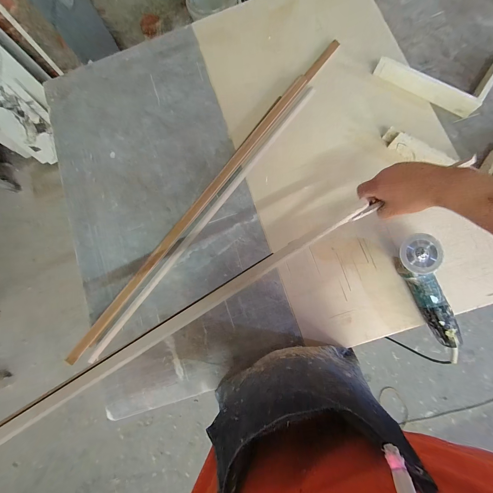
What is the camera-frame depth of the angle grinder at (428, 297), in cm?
53.6
